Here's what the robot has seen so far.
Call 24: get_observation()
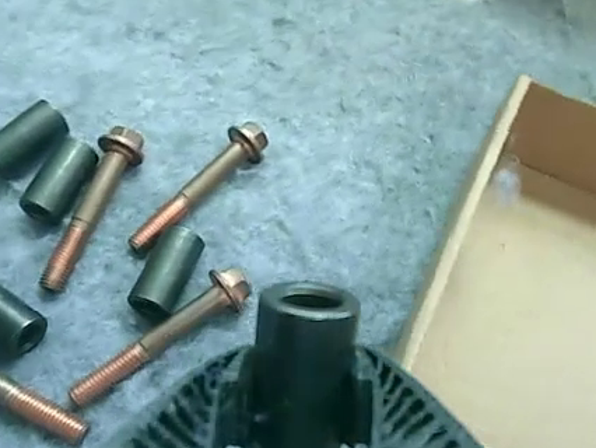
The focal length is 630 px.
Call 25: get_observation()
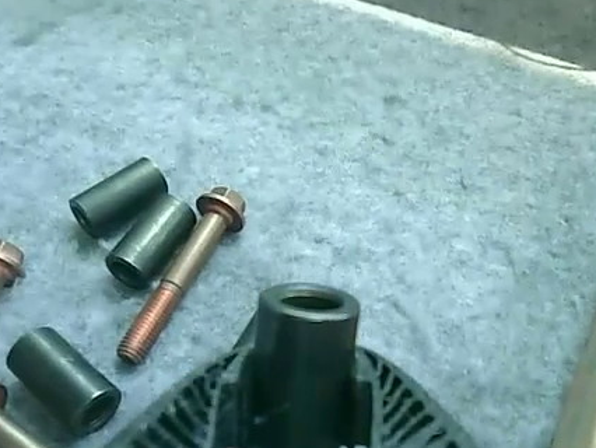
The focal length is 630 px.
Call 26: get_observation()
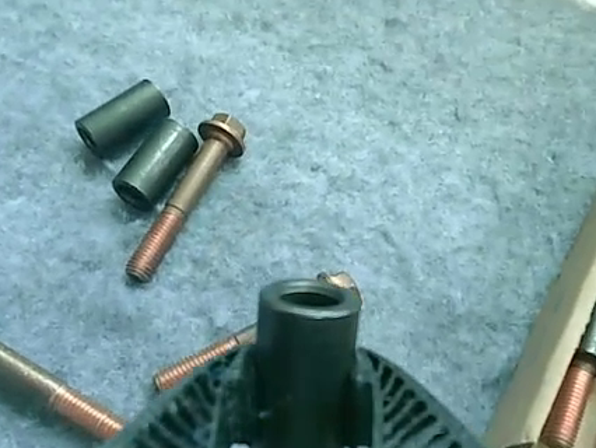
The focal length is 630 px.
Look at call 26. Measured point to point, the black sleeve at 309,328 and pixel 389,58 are 21.9 centimetres apart.
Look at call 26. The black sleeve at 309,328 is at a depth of 10.9 centimetres.
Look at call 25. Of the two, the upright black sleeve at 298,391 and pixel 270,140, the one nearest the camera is the upright black sleeve at 298,391.
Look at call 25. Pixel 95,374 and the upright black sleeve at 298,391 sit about 10.8 centimetres from each other.
